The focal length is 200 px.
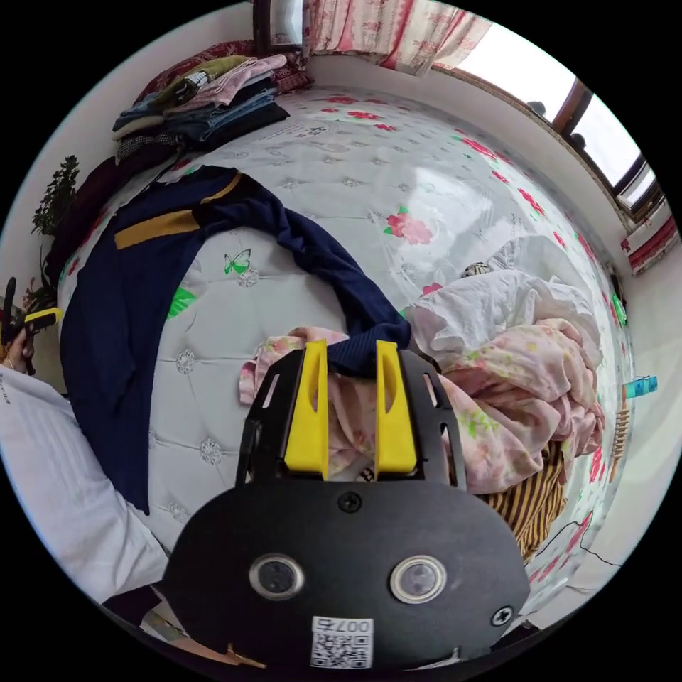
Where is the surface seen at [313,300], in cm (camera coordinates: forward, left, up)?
(32.5, 4.9, 8.2)

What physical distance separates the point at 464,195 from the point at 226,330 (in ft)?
2.466

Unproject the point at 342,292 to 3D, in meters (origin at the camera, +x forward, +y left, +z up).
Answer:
(0.321, 0.001, 0.094)

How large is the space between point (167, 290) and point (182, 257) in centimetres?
8.0

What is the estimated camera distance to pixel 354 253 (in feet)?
1.162

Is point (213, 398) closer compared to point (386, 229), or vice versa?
point (213, 398)

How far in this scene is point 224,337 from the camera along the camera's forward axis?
0.297 meters

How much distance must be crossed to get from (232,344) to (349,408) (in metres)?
0.211

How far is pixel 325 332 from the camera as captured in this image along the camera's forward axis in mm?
275

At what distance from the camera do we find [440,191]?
17.17 inches

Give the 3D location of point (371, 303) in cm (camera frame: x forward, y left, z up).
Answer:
(30.5, -4.4, 7.2)

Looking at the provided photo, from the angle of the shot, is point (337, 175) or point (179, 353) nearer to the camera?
point (179, 353)

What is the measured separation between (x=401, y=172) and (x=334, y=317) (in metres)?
0.523

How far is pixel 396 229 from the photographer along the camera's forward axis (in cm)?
37.8

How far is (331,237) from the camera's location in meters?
0.344

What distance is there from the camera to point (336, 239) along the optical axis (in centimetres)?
34.6

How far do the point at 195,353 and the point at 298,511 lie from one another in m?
0.343

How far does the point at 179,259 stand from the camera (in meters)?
0.318

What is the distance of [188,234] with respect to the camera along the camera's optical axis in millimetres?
341

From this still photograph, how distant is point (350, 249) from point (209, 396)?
362mm

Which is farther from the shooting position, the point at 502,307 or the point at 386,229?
the point at 386,229
